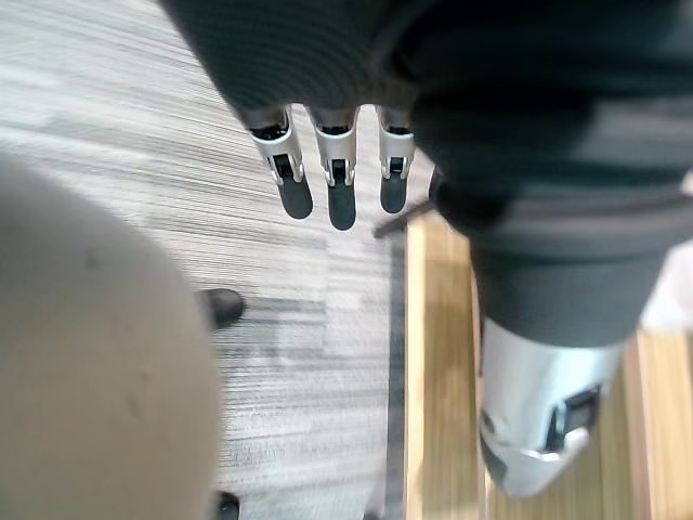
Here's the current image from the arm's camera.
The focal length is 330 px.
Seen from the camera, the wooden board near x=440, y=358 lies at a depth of 22.3 in.
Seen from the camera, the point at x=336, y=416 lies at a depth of 22.8 in.
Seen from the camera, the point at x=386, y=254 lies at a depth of 26.4 in.
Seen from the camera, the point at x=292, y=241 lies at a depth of 23.2 in.
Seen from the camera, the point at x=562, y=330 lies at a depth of 2.5 in.
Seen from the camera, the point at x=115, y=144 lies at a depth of 19.6 in.
